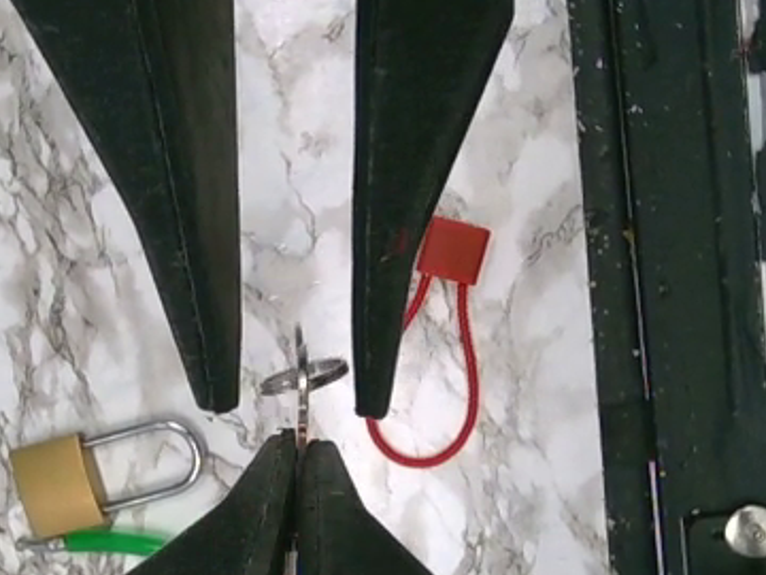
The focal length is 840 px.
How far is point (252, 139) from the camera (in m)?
0.464
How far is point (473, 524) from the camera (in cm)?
47.8
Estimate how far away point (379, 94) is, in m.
0.100
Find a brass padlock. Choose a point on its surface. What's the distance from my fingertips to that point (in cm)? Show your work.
Where the fingertips would meet: at (302, 462), depth ≈ 14.9 cm
Brass padlock: at (60, 484), depth ≈ 49.1 cm
Ahead = object depth - fingertip depth = 49.1 - 14.9 = 34.2 cm
Right of the fingertips ≈ -15.7 cm
Down from the fingertips ≈ 5.6 cm
Straight-line distance = √(ahead² + right² + down²) = √(34.2² + (-15.7)² + 5.6²) = 38.0 cm
